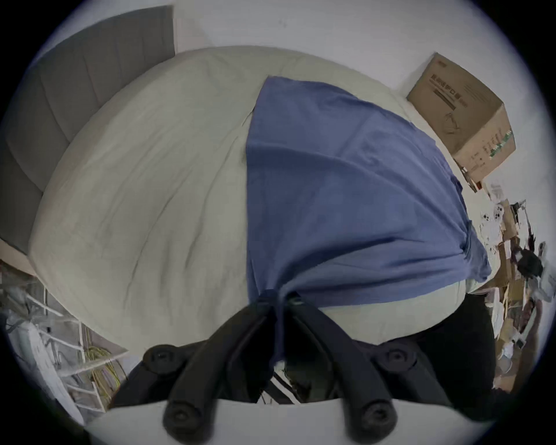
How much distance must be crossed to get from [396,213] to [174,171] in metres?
0.288

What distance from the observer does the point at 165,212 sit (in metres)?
0.141

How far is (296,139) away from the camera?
203 mm

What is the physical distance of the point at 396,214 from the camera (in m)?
0.189

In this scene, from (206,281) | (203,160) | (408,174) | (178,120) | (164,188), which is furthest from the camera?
(408,174)

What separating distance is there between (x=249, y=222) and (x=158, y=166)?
139 mm

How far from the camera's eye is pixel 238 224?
15.4 centimetres

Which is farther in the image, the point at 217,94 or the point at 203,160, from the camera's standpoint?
the point at 217,94

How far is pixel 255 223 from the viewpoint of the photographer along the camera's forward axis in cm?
15.7

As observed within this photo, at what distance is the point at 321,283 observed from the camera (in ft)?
0.479

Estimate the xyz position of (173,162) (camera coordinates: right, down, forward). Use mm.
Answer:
(-127, -73, 165)

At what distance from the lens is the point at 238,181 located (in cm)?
17.0

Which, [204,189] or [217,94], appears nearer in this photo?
[204,189]

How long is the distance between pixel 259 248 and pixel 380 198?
17.1 cm

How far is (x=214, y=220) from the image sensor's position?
14.9 centimetres

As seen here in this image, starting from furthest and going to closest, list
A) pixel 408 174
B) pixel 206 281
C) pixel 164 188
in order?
1. pixel 408 174
2. pixel 164 188
3. pixel 206 281

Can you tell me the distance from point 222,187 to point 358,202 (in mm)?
158

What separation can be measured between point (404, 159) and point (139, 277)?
0.442 meters

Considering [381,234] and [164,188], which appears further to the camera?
[381,234]

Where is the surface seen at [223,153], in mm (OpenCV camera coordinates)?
(-66, -85, 181)

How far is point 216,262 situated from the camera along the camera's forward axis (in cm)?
13.8

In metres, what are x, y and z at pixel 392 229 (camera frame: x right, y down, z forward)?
(0.146, 0.008, 0.179)

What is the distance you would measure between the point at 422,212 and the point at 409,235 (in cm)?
6.4
